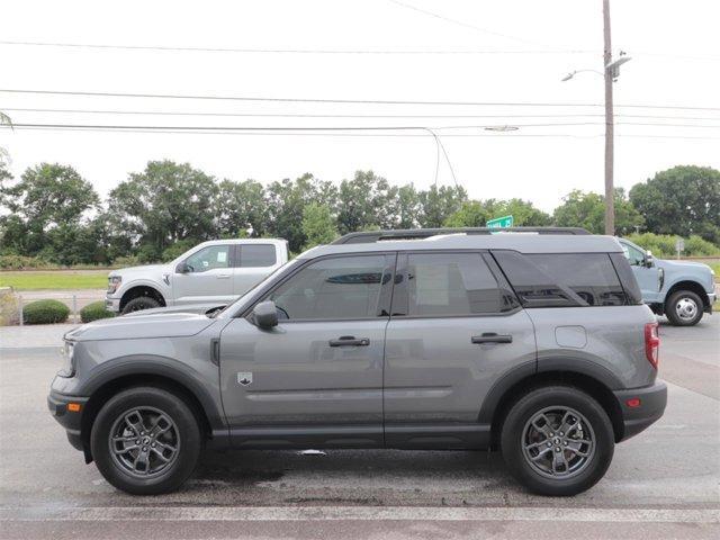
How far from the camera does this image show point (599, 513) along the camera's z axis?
404 cm

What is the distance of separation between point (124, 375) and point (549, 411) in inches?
119

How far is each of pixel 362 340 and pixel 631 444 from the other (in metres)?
3.03

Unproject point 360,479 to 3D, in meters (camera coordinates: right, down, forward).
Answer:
(0.00, 1.62, 4.70)

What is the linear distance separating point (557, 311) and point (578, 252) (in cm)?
48

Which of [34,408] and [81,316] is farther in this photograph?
[81,316]

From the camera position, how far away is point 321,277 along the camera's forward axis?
4.47m

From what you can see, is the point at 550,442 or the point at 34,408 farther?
the point at 34,408

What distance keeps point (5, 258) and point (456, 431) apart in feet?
258

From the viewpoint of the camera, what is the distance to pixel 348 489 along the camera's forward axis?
4.50 metres

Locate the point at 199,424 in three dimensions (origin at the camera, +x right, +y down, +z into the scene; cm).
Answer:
(-116, 112, 441)

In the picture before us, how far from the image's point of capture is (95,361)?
4320mm

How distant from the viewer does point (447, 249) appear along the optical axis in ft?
14.7

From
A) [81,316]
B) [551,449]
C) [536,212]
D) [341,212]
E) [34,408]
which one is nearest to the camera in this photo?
[551,449]

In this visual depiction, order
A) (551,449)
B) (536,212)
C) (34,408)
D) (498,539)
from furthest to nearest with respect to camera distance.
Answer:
1. (536,212)
2. (34,408)
3. (551,449)
4. (498,539)

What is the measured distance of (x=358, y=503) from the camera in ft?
13.9

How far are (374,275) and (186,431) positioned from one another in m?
1.73

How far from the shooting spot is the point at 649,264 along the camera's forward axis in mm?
13422

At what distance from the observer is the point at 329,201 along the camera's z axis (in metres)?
78.9

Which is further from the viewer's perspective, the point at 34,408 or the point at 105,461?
the point at 34,408

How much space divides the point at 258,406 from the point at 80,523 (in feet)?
4.38

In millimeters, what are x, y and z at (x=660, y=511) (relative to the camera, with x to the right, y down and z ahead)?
(2009, 1611, 4066)

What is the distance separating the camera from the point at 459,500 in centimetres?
427
